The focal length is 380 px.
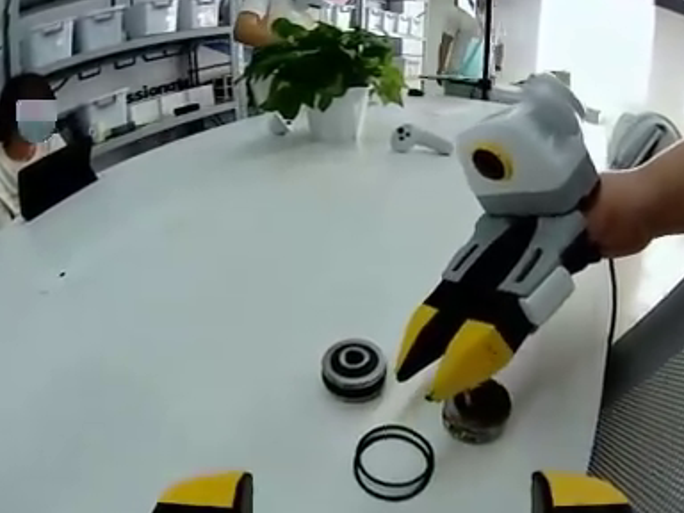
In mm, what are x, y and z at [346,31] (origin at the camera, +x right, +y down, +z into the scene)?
(-12, -511, 747)

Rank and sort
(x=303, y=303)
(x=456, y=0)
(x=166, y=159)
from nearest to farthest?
(x=303, y=303) < (x=166, y=159) < (x=456, y=0)

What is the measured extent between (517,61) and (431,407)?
5.512 m

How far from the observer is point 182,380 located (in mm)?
254

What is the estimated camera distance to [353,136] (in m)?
0.860

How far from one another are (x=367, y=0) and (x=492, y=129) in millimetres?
4449

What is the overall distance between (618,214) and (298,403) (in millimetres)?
245

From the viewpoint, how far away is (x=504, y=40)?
14.250 feet

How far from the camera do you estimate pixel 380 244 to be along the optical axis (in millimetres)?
406

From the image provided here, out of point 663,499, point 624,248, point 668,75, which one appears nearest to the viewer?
point 663,499

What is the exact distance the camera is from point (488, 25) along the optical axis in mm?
1665

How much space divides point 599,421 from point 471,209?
326 millimetres

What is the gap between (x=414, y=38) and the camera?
3.981 metres

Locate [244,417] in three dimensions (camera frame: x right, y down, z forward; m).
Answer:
(-0.066, 0.101, 0.223)

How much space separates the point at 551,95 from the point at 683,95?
543.7cm

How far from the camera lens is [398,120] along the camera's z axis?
3.605 ft

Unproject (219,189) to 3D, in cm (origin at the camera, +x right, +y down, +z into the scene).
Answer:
(-20.9, -11.6, 61.6)

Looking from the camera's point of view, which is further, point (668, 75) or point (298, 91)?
point (668, 75)

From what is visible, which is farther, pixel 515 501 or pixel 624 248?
pixel 624 248

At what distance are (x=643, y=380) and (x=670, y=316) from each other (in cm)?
5.5

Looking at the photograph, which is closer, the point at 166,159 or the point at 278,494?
the point at 278,494

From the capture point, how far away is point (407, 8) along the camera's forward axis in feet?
12.634

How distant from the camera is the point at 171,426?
0.715ft
